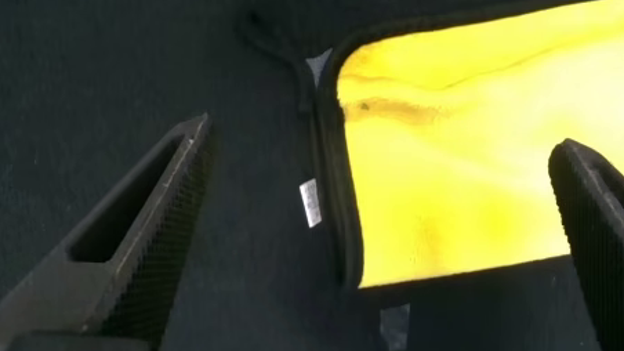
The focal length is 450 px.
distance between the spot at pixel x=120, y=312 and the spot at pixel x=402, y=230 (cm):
19
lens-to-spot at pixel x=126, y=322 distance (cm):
8
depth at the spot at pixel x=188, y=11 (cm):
26
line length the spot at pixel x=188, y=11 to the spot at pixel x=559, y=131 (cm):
22
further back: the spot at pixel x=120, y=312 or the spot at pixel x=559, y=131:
spot at pixel x=559, y=131
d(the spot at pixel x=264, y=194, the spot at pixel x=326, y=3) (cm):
12
